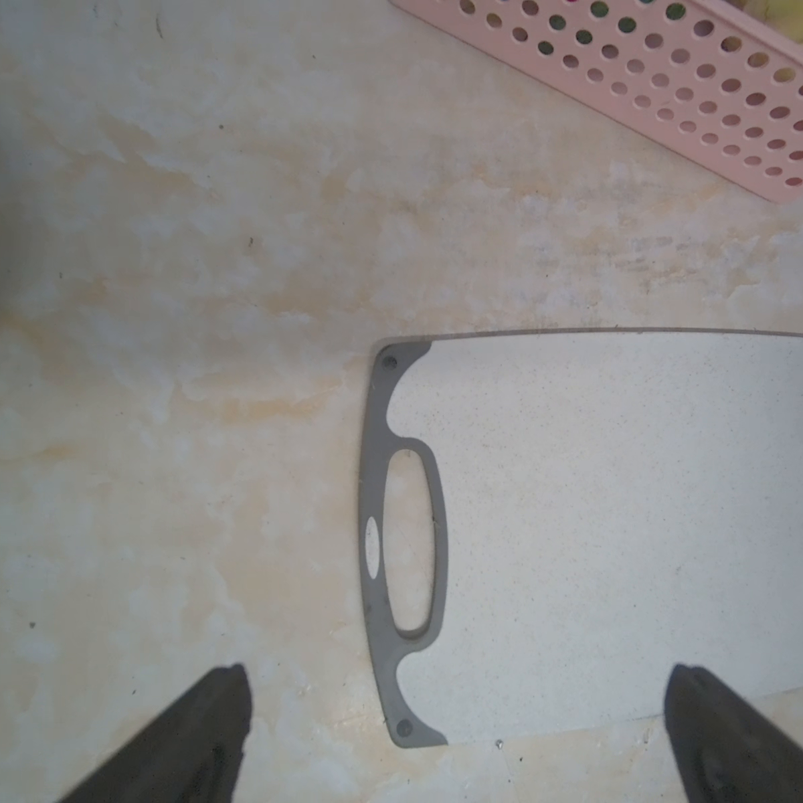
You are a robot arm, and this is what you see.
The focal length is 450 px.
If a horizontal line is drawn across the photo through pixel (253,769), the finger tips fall above it.
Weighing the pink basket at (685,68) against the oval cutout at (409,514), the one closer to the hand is the oval cutout.
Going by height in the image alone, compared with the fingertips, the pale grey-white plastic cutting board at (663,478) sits higher.
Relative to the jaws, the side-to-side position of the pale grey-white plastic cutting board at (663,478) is 132 millimetres right.
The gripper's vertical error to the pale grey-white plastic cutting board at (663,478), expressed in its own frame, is 62 millimetres down.
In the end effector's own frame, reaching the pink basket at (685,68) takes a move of 118 millimetres right, 128 millimetres up and 197 millimetres forward.
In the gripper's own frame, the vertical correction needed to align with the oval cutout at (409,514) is 62 millimetres down.
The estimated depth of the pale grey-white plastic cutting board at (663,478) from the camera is 262 millimetres.
